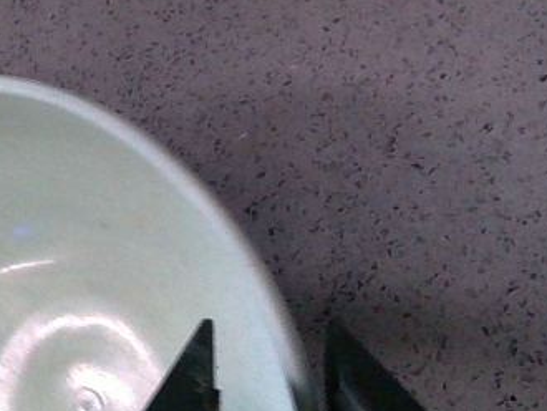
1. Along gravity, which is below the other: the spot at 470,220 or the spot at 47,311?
the spot at 470,220
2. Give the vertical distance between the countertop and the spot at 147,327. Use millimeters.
approx. 28 millimetres
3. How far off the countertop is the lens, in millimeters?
approx. 181 millimetres
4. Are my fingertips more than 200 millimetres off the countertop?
nope
